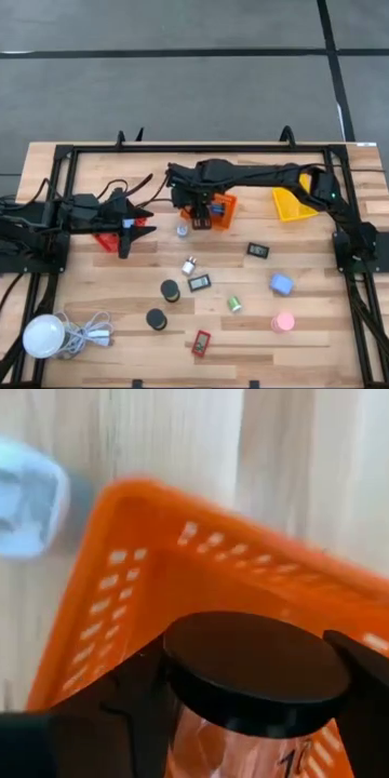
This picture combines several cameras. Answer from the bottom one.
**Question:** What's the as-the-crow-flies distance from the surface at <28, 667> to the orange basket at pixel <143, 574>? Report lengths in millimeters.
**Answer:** About 59 mm apart.

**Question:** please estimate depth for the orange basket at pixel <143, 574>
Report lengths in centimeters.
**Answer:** The orange basket at pixel <143, 574> sits about 13.4 cm away.

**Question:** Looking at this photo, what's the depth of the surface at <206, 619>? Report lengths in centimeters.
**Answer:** It's roughly 9.6 cm from the lens.

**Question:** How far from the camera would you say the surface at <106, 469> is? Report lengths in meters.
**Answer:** It's 0.132 m away.

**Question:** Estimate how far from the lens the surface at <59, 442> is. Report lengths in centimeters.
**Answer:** The surface at <59, 442> sits about 13.0 cm away.

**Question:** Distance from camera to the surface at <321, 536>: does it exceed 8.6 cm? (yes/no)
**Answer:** yes

